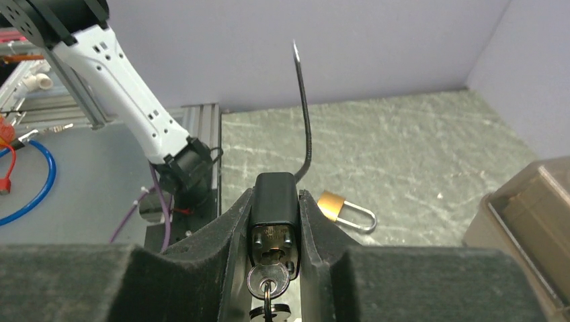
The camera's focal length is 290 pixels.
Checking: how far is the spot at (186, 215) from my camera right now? The spot at (186, 215) appears at a camera distance of 0.545m.
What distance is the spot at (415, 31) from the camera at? The distance from the camera to the spot at (415, 31) is 0.704m.
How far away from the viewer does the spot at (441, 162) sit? From the viewpoint of this photo, the spot at (441, 162) is 0.642m away.
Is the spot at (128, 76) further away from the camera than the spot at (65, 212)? no
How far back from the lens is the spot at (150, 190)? Seen from the camera, the spot at (150, 190) lies at a depth of 0.584m.
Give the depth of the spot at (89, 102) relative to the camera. In camera coordinates, the spot at (89, 102) has a depth of 0.677m.
